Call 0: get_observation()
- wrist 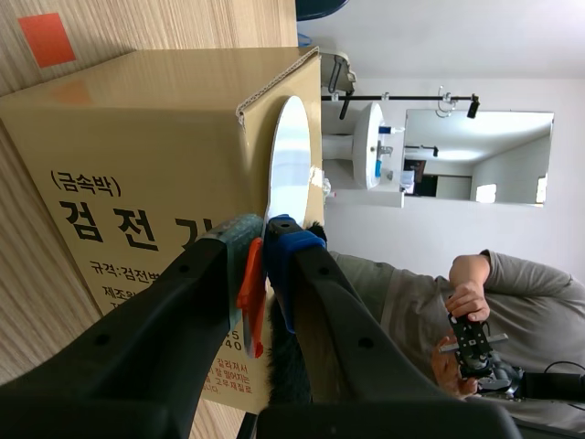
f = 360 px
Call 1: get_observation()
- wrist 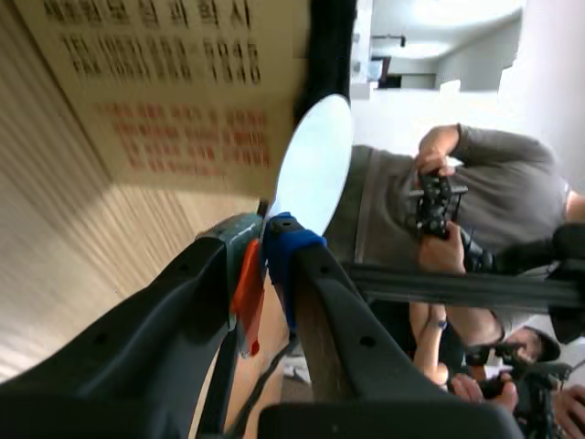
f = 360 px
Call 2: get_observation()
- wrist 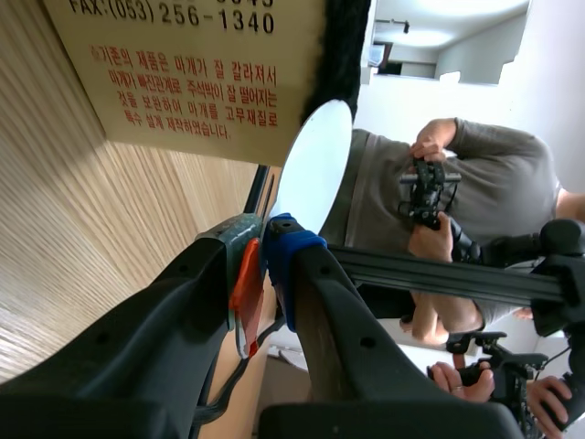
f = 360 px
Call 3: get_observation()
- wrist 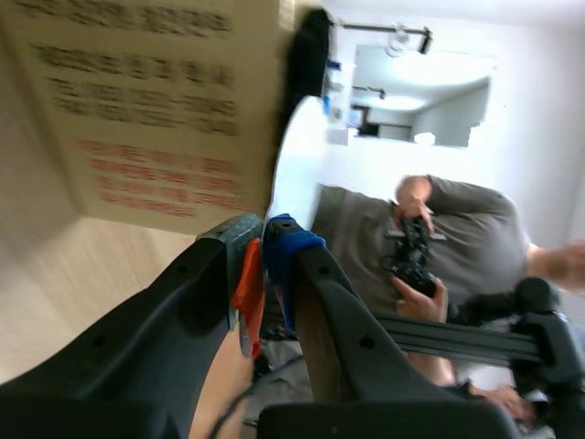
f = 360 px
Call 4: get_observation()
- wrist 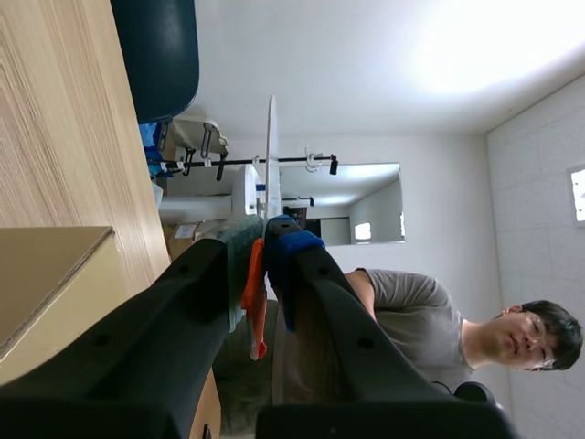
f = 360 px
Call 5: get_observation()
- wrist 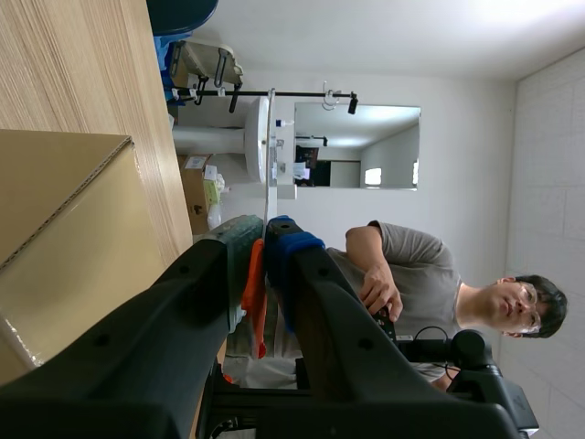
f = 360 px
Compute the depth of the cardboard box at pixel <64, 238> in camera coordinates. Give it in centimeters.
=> It's about 12.6 centimetres away.
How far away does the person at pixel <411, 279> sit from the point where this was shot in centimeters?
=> 102.5 centimetres.
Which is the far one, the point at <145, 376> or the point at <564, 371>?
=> It's the point at <564, 371>.
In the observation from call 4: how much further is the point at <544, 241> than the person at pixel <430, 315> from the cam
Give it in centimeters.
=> Roughly 103.7 centimetres farther from the camera.
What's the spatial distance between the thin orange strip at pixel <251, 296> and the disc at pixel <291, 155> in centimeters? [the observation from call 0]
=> Approximately 6.1 centimetres.
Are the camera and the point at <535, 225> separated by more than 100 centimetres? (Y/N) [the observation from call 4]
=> Y.
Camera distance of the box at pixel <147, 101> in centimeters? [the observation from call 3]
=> Looks like 13.1 centimetres.
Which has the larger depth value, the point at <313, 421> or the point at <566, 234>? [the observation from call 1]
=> I'd go with the point at <566, 234>.
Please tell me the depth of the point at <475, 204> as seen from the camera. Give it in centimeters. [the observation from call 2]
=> I'd say 91.5 centimetres.
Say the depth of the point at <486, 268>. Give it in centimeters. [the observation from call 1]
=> I'd say 85.0 centimetres.
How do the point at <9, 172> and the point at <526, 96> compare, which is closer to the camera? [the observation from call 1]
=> The point at <9, 172> is closer to the camera.
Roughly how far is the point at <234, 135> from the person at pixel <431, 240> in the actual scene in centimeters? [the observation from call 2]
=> Close to 74.5 centimetres.
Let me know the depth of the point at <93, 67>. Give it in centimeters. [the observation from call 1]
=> Estimated at 13.1 centimetres.
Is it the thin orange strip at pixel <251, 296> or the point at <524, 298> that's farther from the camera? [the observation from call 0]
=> the point at <524, 298>
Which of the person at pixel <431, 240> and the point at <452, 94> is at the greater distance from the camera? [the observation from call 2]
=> That's the point at <452, 94>.
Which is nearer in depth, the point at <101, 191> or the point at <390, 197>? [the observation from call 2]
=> The point at <101, 191> is nearer the lens.
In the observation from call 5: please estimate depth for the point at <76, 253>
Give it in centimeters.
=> Estimated at 13.5 centimetres.
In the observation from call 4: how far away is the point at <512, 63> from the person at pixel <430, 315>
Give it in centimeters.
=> Approximately 135.8 centimetres.
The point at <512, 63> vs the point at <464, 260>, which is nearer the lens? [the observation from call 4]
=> The point at <512, 63>, I think.
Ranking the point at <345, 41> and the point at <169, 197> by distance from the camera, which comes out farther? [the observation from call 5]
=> The farther one is the point at <345, 41>.
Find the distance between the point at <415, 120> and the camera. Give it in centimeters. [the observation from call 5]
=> About 243.8 centimetres from the camera.
